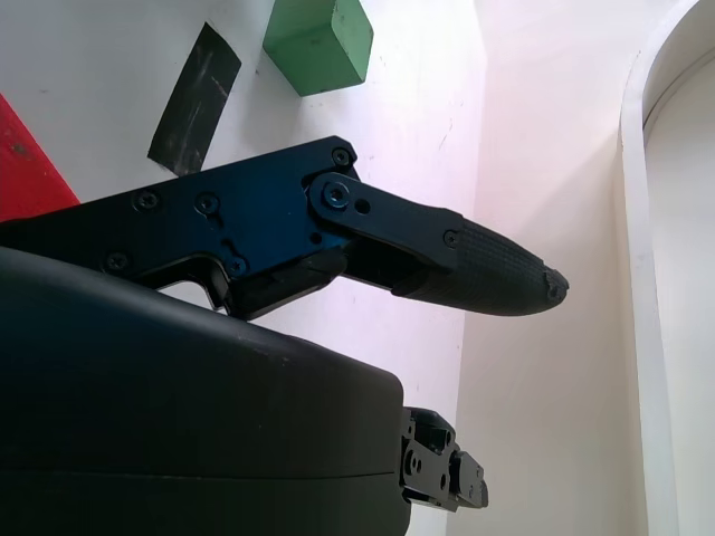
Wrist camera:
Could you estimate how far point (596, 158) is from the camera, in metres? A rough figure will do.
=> 0.59
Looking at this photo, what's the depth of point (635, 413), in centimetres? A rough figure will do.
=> 42
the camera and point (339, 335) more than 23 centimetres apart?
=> yes
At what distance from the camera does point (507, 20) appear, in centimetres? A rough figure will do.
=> 76
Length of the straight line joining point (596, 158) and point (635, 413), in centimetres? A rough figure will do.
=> 34
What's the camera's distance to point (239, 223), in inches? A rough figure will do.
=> 3
